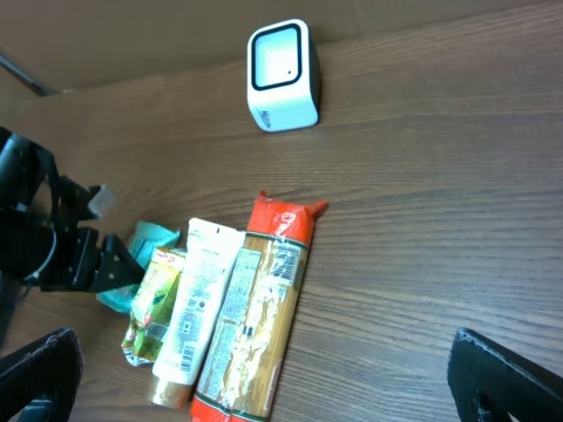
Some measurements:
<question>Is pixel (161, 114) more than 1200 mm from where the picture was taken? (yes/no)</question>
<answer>No</answer>
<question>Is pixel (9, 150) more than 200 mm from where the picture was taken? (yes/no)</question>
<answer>Yes</answer>
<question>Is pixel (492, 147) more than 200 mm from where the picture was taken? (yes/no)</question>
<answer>Yes</answer>
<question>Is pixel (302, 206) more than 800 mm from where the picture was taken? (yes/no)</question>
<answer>No</answer>
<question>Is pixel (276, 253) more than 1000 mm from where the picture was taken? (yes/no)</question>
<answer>No</answer>
